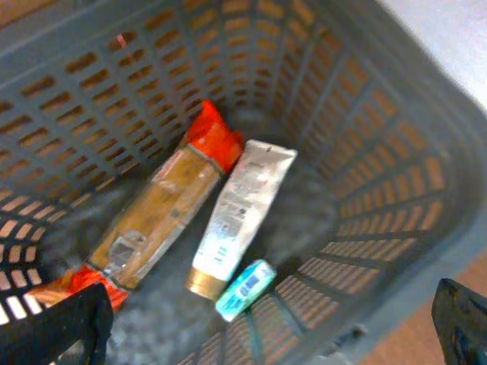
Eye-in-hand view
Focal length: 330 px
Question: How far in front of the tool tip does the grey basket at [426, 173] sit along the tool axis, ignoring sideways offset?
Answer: approx. 16.1 centimeters

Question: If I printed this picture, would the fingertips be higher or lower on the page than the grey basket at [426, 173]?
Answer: lower

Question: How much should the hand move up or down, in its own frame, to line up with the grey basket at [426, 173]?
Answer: 3.3 centimeters down

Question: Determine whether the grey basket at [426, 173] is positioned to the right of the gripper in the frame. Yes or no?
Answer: yes

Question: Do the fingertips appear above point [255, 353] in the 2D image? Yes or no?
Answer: yes

